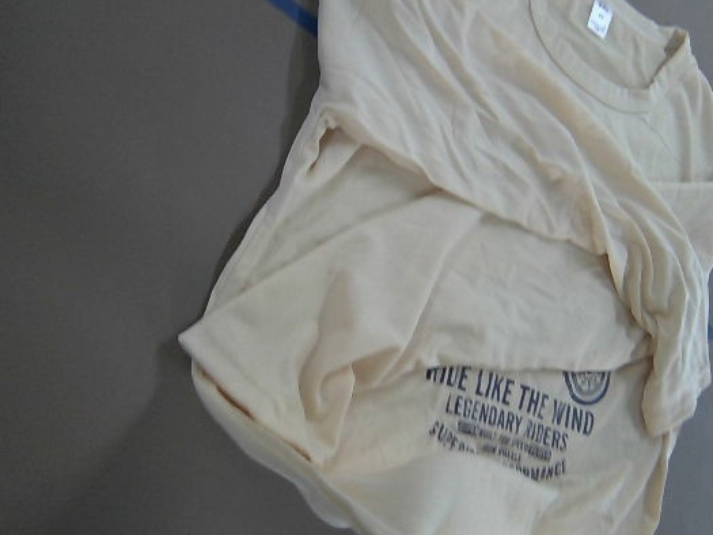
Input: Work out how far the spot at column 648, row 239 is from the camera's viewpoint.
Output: 495 millimeters.
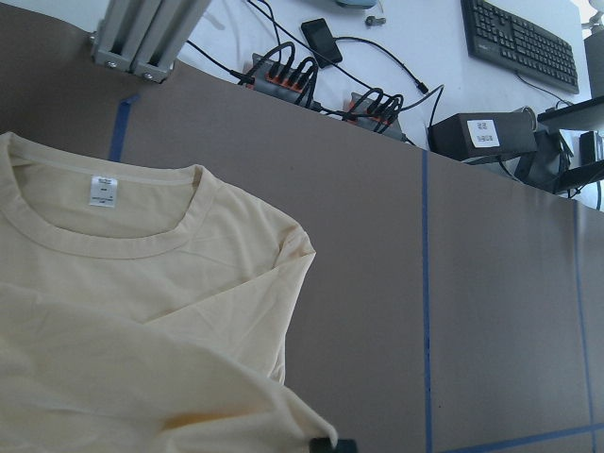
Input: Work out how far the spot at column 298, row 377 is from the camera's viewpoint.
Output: 455 millimeters.
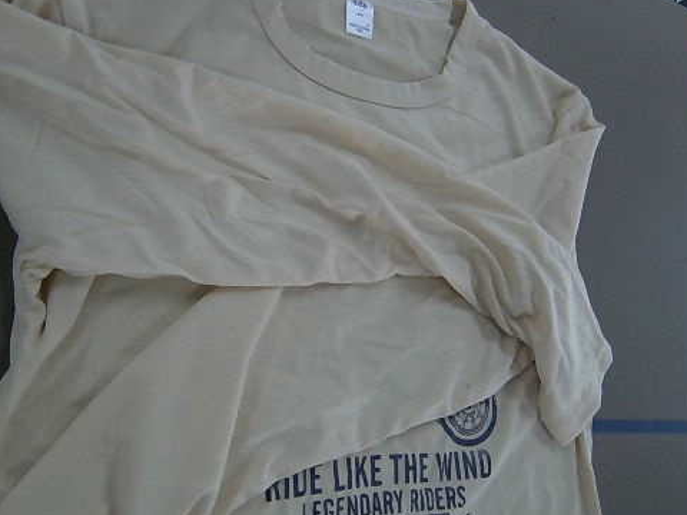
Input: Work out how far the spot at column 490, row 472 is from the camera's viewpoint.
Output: 423 millimeters.
